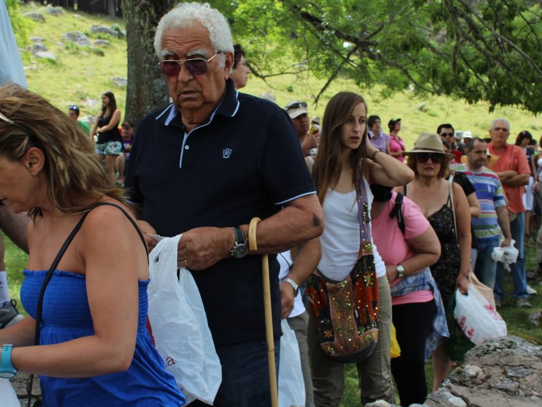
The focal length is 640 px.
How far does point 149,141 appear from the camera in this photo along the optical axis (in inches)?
106

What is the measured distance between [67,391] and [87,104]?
2257cm

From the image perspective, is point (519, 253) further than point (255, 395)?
Yes

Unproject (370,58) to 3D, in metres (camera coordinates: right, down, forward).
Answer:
(1.41, -2.05, 9.01)

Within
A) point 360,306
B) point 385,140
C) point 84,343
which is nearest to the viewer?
point 84,343

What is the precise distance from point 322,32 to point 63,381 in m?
7.93

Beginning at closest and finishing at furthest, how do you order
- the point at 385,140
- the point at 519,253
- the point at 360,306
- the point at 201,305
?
the point at 201,305
the point at 360,306
the point at 519,253
the point at 385,140

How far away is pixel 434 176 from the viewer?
5.21 m

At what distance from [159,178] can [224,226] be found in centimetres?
34

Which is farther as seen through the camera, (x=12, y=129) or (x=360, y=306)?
(x=360, y=306)

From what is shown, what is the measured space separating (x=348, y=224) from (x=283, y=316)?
1074 millimetres

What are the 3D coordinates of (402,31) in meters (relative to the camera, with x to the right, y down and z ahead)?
(1.83, -2.40, 8.88)

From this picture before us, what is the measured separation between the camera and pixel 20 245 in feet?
12.8

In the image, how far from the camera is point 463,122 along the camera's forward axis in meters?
30.5

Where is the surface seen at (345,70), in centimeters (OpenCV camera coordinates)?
(113, -203, 968)

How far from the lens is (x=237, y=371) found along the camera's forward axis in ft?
8.21

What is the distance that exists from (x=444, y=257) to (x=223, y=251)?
9.90 feet

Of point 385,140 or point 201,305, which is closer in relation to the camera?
point 201,305

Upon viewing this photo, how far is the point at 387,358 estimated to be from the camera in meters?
3.85

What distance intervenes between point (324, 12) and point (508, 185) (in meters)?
3.59

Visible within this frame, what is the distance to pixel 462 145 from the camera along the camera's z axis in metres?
13.6

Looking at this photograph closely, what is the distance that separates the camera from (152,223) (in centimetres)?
257

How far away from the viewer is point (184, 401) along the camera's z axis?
2167mm
